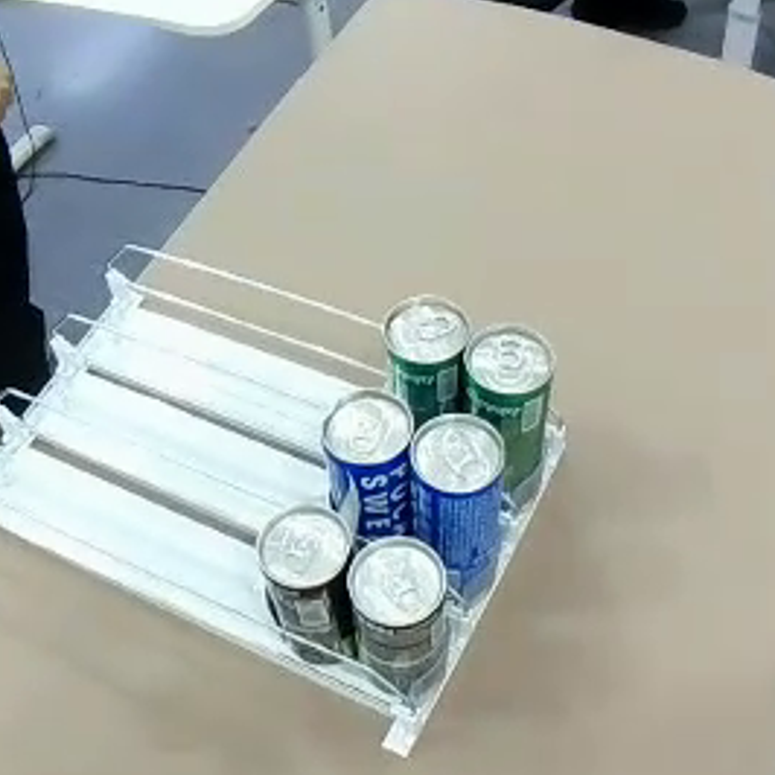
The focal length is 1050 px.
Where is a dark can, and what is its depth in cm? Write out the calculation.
Location: (365, 429)
Edge pixels: (330, 467), (409, 467)
Span in the image = 409 − 330 = 79 px
Physical span ≈ 4.3 cm
Distance = focal length × physical span ÷ span in the image = 1050 × 4.3 ÷ 79 = 57.2 cm
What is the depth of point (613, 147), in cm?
85.3
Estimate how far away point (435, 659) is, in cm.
59.2
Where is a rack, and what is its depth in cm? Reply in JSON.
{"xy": [173, 429], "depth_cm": 76.4}
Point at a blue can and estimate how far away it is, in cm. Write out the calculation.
Location: (458, 453)
Edge pixels: (415, 508), (502, 508)
Span in the image = 502 − 415 = 87 px
Physical span ≈ 4.9 cm
Distance = focal length × physical span ÷ span in the image = 1050 × 4.9 ÷ 87 = 59.1 cm
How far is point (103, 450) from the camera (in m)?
0.764
